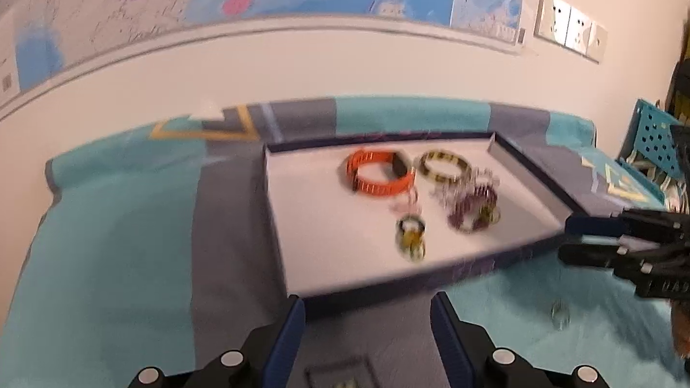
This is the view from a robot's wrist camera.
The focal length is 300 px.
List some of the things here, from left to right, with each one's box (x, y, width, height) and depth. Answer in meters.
1. white shallow box: [266, 136, 306, 170], 0.231 m
2. orange watch: [346, 150, 70, 47], 0.282 m
3. yellow black bracelet: [418, 150, 53, 35], 0.333 m
4. purple beaded bracelet: [448, 184, 50, 49], 0.273 m
5. white wall socket: [565, 7, 28, 48], 0.391 m

